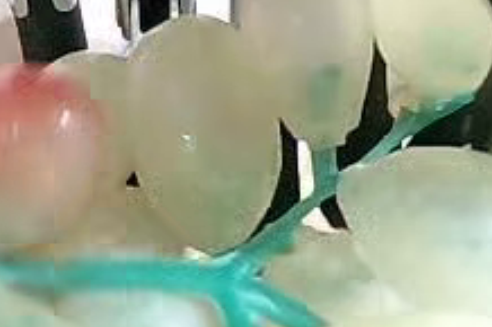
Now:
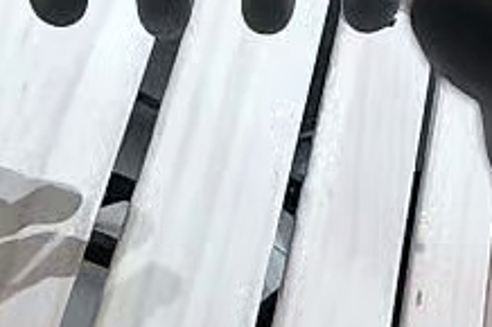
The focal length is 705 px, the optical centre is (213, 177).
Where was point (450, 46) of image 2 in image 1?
on the gripper
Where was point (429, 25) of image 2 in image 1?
on the gripper
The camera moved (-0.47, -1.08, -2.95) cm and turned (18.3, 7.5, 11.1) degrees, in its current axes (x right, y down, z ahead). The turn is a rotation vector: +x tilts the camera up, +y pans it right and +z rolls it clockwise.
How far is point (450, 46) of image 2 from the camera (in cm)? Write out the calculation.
In image 1: it moves with the camera, so can't triangulate
Estimated depth ≈ 6.0 cm
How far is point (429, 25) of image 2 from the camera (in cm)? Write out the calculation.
In image 1: it moves with the camera, so can't triangulate
Estimated depth ≈ 6.2 cm
